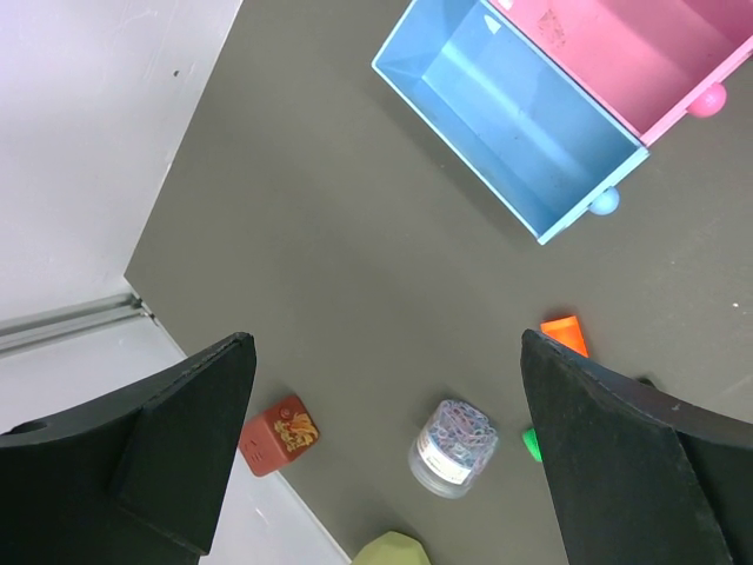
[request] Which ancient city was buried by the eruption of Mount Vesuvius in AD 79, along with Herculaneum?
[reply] The city was Pompeii.
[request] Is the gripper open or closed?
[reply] The gripper is open.
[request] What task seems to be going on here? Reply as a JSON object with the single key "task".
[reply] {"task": "possibly picking up small objects and sorting them into bins"}
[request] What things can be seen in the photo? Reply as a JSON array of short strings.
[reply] ["blue bin", "pink bin", "clear jar of paper clips", "red block with a yellow picture", "orange object", "green object", "yellow-green object", "black gripper fingers", "grey surface", "white panels"]
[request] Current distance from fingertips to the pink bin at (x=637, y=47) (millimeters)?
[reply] 278 millimetres.
